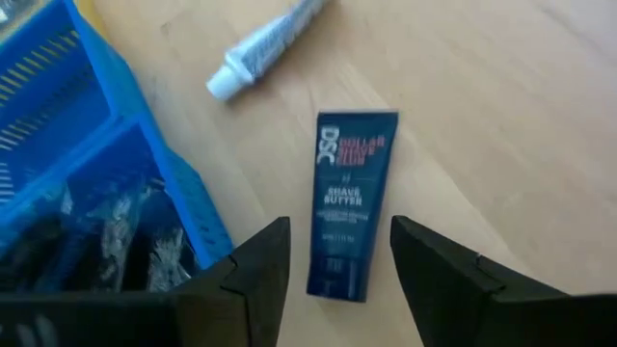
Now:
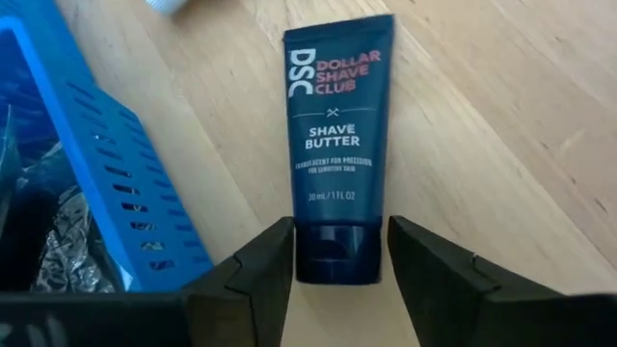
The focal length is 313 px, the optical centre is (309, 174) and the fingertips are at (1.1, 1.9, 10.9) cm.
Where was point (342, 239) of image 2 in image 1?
[341, 268]
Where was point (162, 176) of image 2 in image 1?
[217, 219]
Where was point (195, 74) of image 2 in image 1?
[243, 145]
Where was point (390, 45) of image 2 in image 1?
[393, 135]
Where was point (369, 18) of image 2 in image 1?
[382, 113]
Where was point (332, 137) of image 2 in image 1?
[343, 197]
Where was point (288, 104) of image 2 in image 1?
[316, 168]
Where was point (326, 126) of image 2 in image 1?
[340, 188]
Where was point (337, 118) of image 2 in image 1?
[349, 183]
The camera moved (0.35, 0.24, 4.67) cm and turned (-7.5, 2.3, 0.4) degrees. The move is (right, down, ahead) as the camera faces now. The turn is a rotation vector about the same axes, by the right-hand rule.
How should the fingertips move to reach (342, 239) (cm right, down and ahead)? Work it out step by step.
In image 1: (341, 268)
Lens distortion: small
Without the rotation = (341, 268) rotated by (7.5, -2.3, -0.4) degrees = (328, 224)
Parallax in y = 224 - 239 = -15 px
Pixels from centre = 224 - 174 = 50 px
Depth = (focal length * move down - pixels from centre * move ahead) / parallax = (313 * 0.24 - 50 * 4.67) / (-15) = (75.12 - 233.5) / (-15) = -158.38 / (-15) = 10.6 cm
Right of the camera = (x - centre x) * depth / focal length = (342 - 309) * 10.6 / 313 = 1.1 cm
Down from the camera = (y - centre y) * depth / focal length = (239 - 174) * 10.6 / 313 = 2.2 cm
Offset = (right, down, depth) - fingertips = (1.1, 2.2, 10.6) - (1.1, 1.9, 10.9) = (0.0, 0.3, -0.3) cm
Between the fingers? yes
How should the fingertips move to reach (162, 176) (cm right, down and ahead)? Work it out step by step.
In image 1: (217, 219)
Lens distortion: small
Without the rotation = (217, 219) rotated by (7.5, -2.3, -0.4) degrees = (204, 179)
Parallax in x = 204 - 162 = 42 px
Pixels from centre = 204 - 309 = -105 px
Depth = (focal length * move right - pixels from centre * move ahead) / parallax = (313 * 0.35 - (-105) * 4.67) / 42 = (109.55 - (-490.35)) / 42 = 599.9 / 42 = 14.3 cm
Right of the camera = (x - centre x) * depth / focal length = (162 - 309) * 14.3 / 313 = -6.7 cm
Down from the camera = (y - centre y) * depth / focal length = (176 - 174) * 14.3 / 313 = 0.1 cm
Offset = (right, down, depth) - fingertips = (-6.7, 0.1, 14.3) - (1.1, 1.9, 10.9) = (-7.8, -1.8, 3.4) cm
Between the fingers? no
